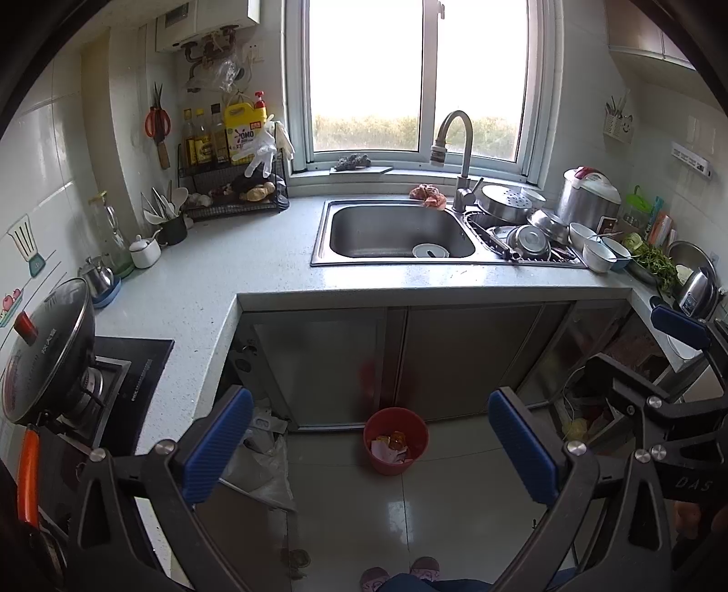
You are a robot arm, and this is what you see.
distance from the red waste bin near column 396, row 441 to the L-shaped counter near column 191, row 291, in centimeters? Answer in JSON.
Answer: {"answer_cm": 83.9}
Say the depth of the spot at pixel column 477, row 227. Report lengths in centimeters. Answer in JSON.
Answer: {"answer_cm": 75.4}
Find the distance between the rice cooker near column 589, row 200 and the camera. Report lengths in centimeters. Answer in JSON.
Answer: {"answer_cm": 67.1}
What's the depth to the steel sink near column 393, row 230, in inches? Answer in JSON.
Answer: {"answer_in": 36.8}
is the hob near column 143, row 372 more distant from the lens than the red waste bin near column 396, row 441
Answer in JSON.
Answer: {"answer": false}
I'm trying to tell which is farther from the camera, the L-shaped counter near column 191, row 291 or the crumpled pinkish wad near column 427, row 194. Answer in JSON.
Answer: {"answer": "crumpled pinkish wad"}
